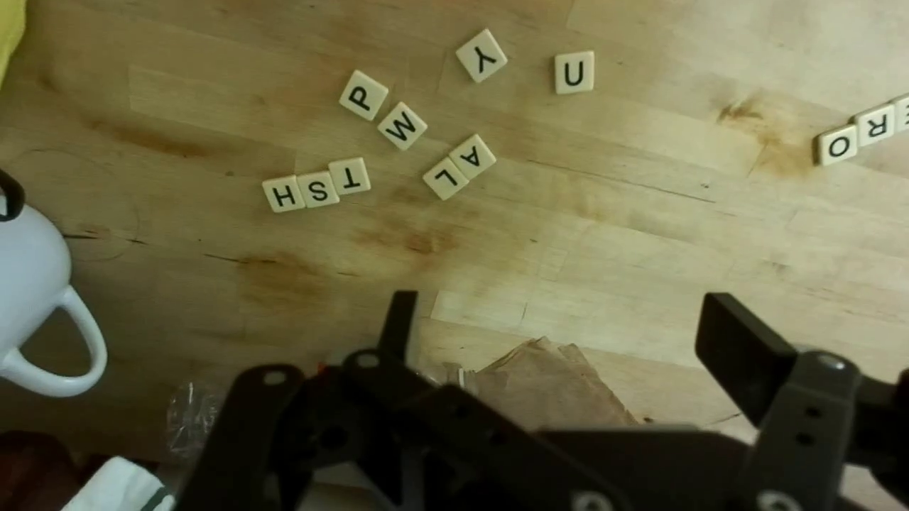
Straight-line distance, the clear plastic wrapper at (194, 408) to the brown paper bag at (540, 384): 8.9 inches.
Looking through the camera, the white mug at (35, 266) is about 10.4 inches away.
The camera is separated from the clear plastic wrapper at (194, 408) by 12.7 inches.
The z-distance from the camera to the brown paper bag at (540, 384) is 14.6 inches.
